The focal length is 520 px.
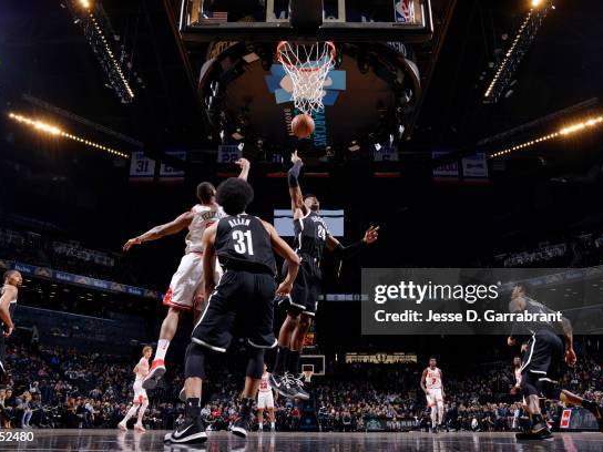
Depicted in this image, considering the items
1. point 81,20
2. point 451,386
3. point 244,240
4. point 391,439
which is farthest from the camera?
point 451,386

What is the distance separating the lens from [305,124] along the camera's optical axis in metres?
6.73

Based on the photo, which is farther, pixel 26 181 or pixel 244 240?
pixel 26 181

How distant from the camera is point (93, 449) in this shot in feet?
11.0

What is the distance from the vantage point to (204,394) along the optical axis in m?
23.5

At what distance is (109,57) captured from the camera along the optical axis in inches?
554

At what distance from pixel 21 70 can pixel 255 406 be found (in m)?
14.3

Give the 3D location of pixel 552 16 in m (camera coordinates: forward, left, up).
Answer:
(14.51, -7.00, 5.86)

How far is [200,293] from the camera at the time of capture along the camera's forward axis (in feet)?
17.7

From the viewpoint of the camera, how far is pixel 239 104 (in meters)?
9.56

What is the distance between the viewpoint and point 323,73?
8.43 m

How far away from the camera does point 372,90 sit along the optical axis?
920cm

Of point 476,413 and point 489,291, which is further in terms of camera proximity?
point 489,291

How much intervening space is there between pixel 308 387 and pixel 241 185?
21358 mm

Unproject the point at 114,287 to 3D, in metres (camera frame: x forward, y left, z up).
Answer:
(26.12, 9.40, -3.10)

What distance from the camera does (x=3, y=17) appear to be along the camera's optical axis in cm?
1466

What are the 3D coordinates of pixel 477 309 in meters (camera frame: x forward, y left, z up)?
(26.50, -8.96, -4.27)

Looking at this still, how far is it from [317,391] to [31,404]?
1326cm

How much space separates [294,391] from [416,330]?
881 inches

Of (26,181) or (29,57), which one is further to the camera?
(26,181)

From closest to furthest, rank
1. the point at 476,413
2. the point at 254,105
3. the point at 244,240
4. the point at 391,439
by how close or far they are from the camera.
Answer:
the point at 244,240 < the point at 391,439 < the point at 254,105 < the point at 476,413

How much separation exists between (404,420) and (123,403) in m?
10.9

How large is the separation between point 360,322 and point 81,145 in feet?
56.9
